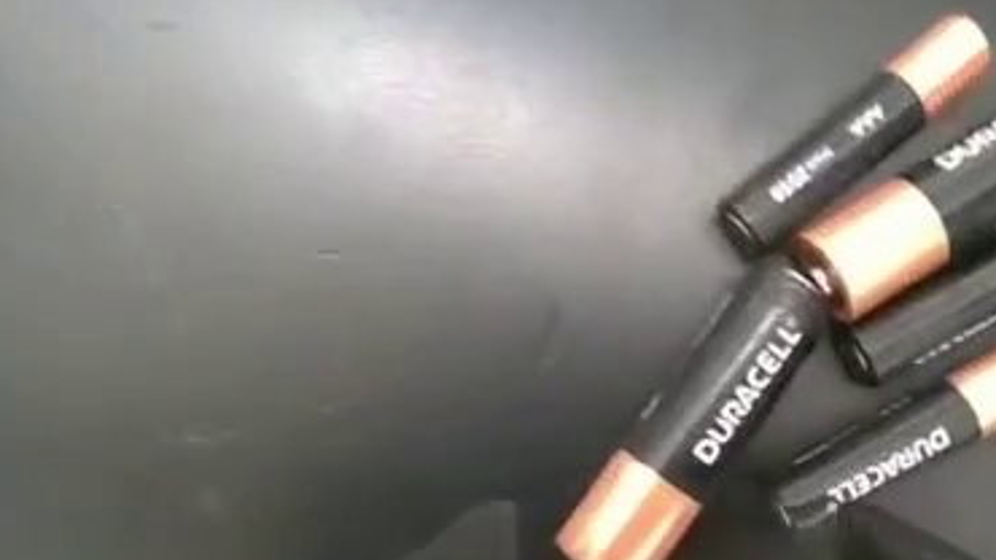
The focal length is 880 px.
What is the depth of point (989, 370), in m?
0.133
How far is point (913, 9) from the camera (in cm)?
13.4
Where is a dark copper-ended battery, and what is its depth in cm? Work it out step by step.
Position in the image: (620, 534)
Edges: (655, 397), (737, 454)
Apparent span = √((737 − 655)² + (454 − 397)²) = 100 px
True span ≈ 1.5 cm
Depth = focal length × true span / apparent span = 880 × 1.5 / 100 = 13.2 cm
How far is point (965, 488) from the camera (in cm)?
13.7
